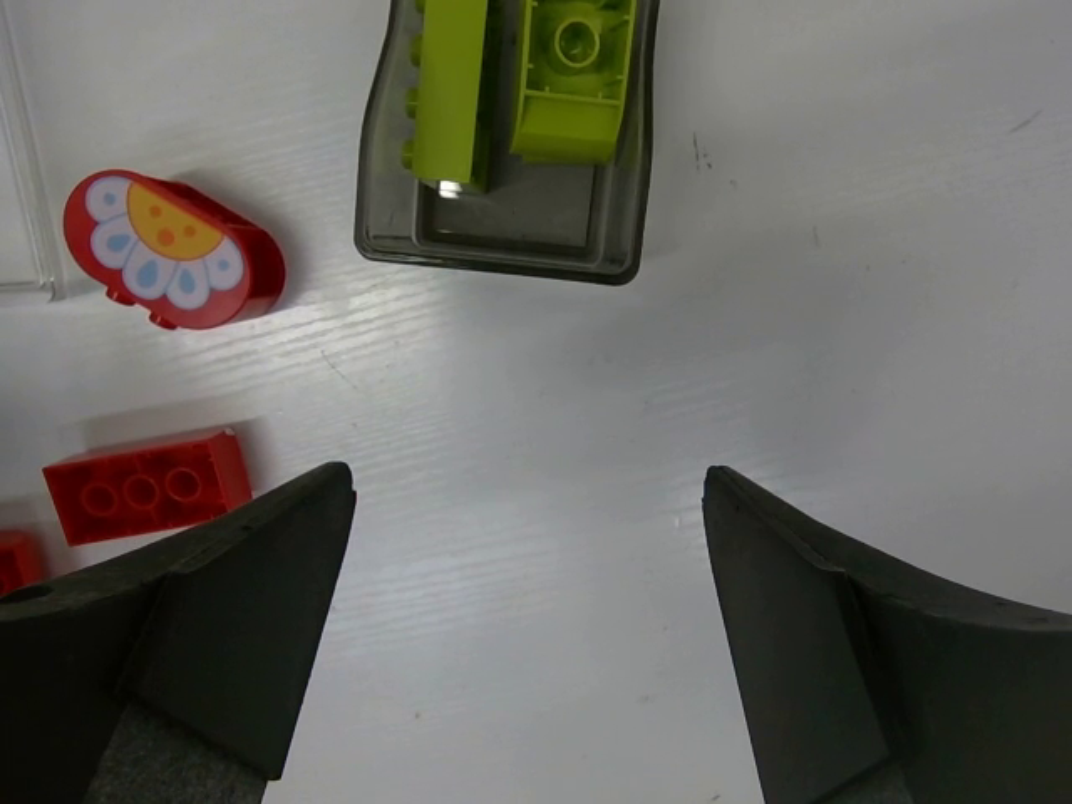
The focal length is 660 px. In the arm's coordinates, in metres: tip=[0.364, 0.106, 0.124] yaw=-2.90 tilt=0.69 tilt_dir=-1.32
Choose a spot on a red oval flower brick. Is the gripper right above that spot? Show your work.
Red oval flower brick: at (173, 248)
Going straight down, the gripper lands at: (540, 396)
Offset right in the picture ≈ -0.119 m
Offset up in the picture ≈ 0.055 m
Picture right, in the arm's axes = (cos(yaw), sin(yaw)) = (cos(-2.90), sin(-2.90)) = (-0.971, -0.239)
Picture up, in the arm's axes = (-sin(yaw), cos(yaw)) = (0.239, -0.971)
Move = offset right × picture right + offset up × picture up = -0.119 × (-0.971, -0.239) + 0.055 × (0.239, -0.971) = (0.129, -0.025) m
Target = tip + move = (0.364, 0.106) + (0.129, -0.025) = (0.493, 0.081) m
Length of the move = √(0.129² + (-0.025)²) = 0.131 m
Lined up (within 0.02 m)? 0.131 ≥ 0.02, so no
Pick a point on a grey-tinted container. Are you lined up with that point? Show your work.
Grey-tinted container: at (377, 235)
Going straight down, the gripper lands at: (540, 396)
Offset right in the picture ≈ -0.047 m
Offset up in the picture ≈ 0.058 m
Picture right, in the arm's axes = (cos(yaw), sin(yaw)) = (cos(-2.90), sin(-2.90)) = (-0.971, -0.239)
Picture up, in the arm's axes = (-sin(yaw), cos(yaw)) = (0.239, -0.971)
Move = offset right × picture right + offset up × picture up = -0.047 × (-0.971, -0.239) + 0.058 × (0.239, -0.971) = (0.059, -0.045) m
Target = tip + move = (0.364, 0.106) + (0.059, -0.045) = (0.423, 0.061) m
Length of the move = √(0.059² + (-0.045)²) = 0.074 m
Lined up (within 0.02 m)? 0.074 ≥ 0.02, so no
